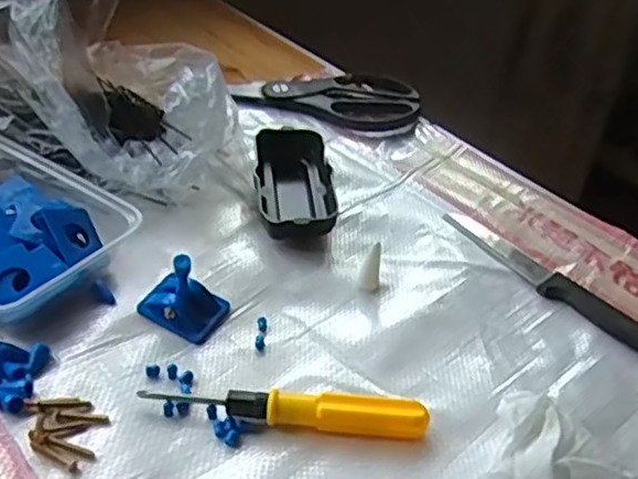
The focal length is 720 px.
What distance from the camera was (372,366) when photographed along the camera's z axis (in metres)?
0.398

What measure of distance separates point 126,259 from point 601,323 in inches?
11.82

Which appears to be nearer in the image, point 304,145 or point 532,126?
point 304,145

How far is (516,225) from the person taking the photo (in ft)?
1.681

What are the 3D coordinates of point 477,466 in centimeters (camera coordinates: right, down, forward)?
(7.8, 11.1, 35.1)

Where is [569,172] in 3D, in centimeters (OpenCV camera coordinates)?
(61.3, -16.3, 174.5)

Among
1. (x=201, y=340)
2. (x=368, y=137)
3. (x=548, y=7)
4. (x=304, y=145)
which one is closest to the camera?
(x=201, y=340)

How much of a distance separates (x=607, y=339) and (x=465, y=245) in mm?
111

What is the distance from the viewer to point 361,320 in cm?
43.0

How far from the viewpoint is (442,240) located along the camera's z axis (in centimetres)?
49.7

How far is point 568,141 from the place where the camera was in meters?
1.707

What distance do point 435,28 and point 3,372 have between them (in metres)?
1.433

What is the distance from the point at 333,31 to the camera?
5.551ft

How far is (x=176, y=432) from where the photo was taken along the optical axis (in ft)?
1.191

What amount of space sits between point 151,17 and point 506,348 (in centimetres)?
51.2

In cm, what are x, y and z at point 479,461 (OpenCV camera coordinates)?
(7.9, 11.0, 35.3)

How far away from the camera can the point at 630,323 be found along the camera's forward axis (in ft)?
1.413

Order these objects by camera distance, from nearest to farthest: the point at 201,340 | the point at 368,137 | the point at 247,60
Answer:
the point at 201,340, the point at 368,137, the point at 247,60

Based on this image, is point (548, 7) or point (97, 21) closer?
point (97, 21)

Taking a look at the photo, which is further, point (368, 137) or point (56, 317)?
point (368, 137)

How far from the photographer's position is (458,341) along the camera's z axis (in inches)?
16.54

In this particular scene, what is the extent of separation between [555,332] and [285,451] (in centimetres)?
18.6

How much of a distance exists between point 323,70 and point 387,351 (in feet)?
1.173
